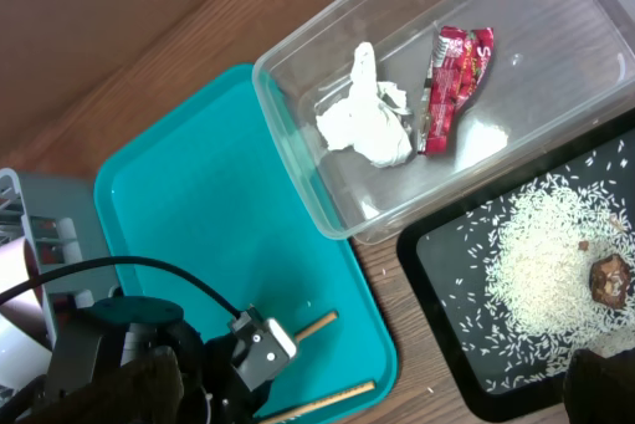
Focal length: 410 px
Using only one horizontal arrow key, which one, left or right, walks a crosshair from the red wrapper onto the white tissue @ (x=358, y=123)? -> left
From the middle of the image, which direction, right or left, should a sideways sweep go so that it reaches the border having never met the red wrapper? -> left
If this photo were turned upside down, which would then appear higher in it: the white tissue or the red wrapper? -> the white tissue
